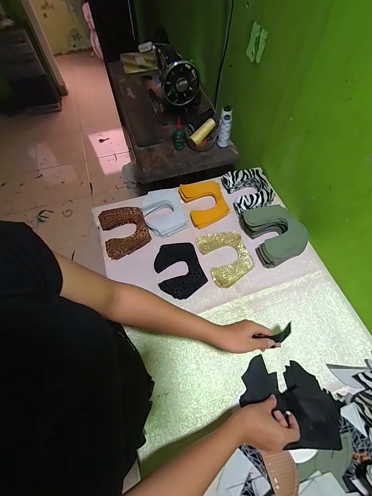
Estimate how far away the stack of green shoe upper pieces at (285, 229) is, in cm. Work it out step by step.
Edges: (248, 209), (278, 265)
True size ~ 18.6 cm
Size in the image = sqrt((278 - 248)**2 + (265 - 209)**2) = 64 px
Focal length ~ 220 px
Depth = focal length * true size / size in the image = 220 * 18.6 / 64 = 63.9 cm
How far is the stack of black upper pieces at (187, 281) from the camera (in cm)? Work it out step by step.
Edges: (181, 242), (181, 299)
True size ~ 16.0 cm
Size in the image = 299 - 242 = 57 px
Depth = focal length * true size / size in the image = 220 * 16.0 / 57 = 61.8 cm
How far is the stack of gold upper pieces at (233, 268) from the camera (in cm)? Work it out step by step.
Edges: (205, 234), (230, 287)
True size ~ 16.9 cm
Size in the image = sqrt((230 - 205)**2 + (287 - 234)**2) = 59 px
Depth = focal length * true size / size in the image = 220 * 16.9 / 59 = 63.0 cm
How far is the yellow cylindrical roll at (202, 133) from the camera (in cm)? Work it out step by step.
Edges: (193, 142), (214, 120)
True size ~ 11.3 cm
Size in the image = sqrt((214 - 193)**2 + (142 - 120)**2) = 30 px
Depth = focal length * true size / size in the image = 220 * 11.3 / 30 = 82.9 cm
